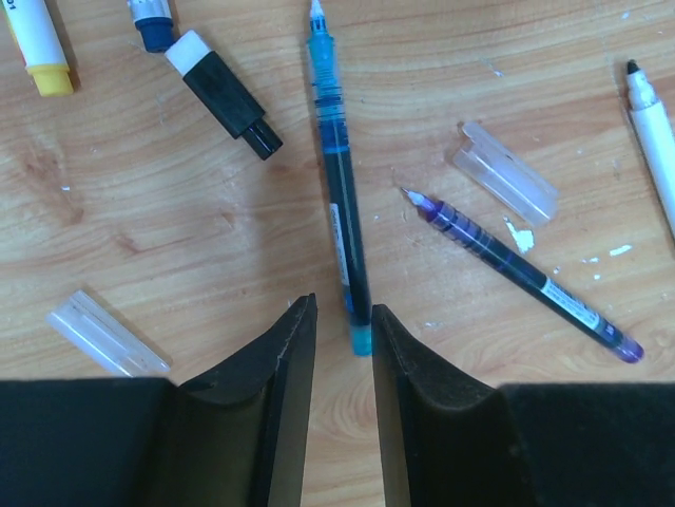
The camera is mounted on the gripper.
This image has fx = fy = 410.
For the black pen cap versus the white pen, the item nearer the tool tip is the black pen cap.
